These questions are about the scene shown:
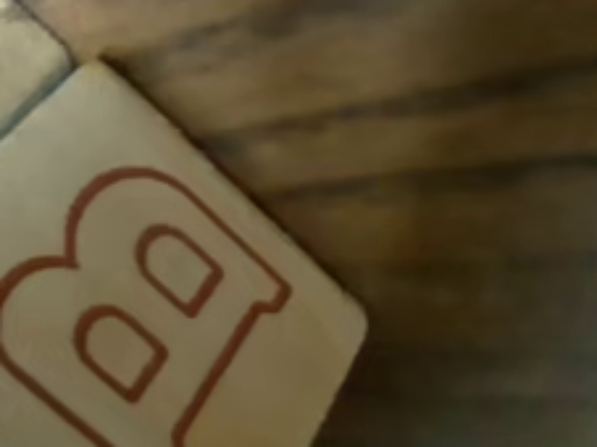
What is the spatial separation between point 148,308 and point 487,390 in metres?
0.030

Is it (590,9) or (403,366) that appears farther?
(403,366)

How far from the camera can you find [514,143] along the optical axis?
0.178ft

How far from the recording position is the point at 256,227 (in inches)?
2.66

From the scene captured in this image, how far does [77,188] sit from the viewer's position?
0.061 m

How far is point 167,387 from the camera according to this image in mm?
60

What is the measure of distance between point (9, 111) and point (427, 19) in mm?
31

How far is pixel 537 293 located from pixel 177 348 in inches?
1.03

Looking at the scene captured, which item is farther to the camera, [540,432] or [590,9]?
[540,432]

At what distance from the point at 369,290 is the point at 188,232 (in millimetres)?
16

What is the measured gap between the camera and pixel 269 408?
63 mm

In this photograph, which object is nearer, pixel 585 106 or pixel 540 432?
pixel 585 106

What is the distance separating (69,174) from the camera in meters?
0.061

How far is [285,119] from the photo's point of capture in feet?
0.201

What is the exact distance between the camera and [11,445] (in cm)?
5.3

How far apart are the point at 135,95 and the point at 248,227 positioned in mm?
14

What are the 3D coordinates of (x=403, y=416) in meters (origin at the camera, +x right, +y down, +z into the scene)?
(0.010, 0.018, 0.080)

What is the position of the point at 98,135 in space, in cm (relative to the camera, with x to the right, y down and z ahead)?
(-1.5, -0.7, 6.3)

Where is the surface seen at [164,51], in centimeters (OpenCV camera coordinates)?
(-1.0, -1.3, 6.2)

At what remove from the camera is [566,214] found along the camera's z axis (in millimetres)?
56

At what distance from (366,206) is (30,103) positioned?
0.026m
